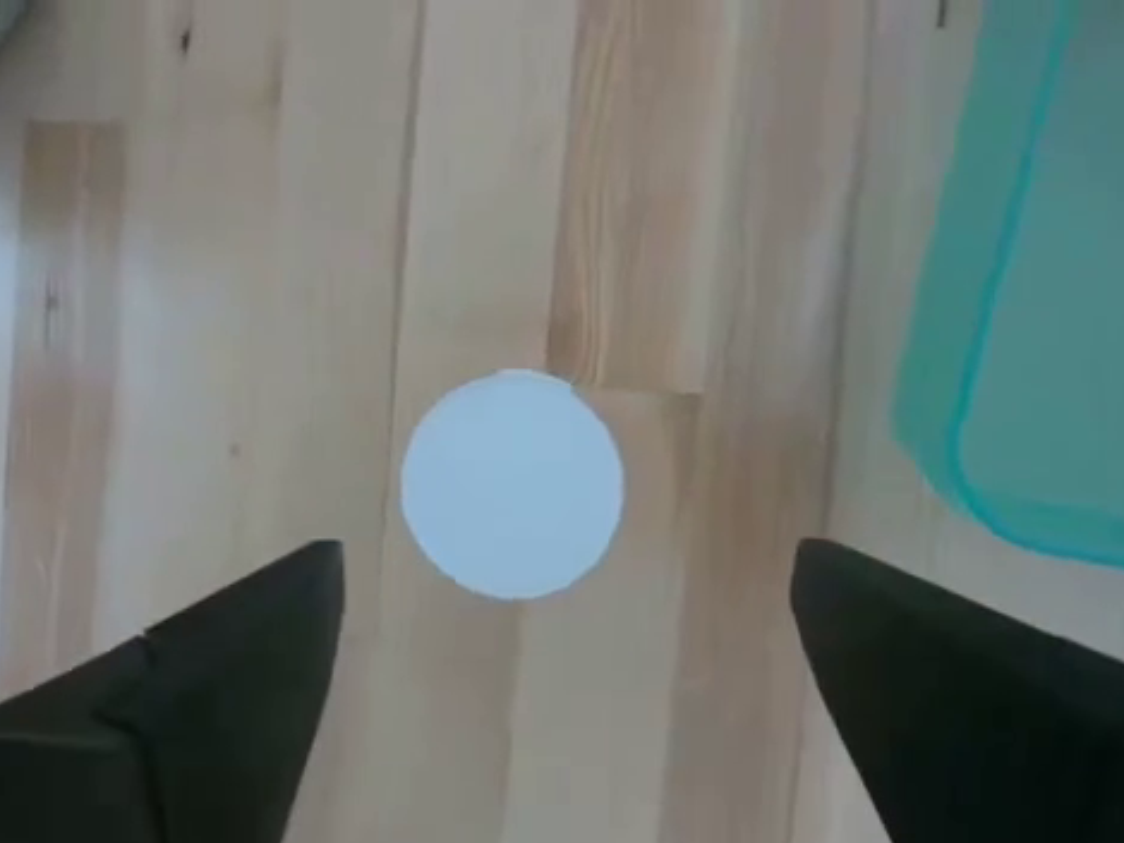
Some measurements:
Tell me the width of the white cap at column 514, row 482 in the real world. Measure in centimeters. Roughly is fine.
roughly 5 cm
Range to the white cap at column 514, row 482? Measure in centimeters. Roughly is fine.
roughly 16 cm
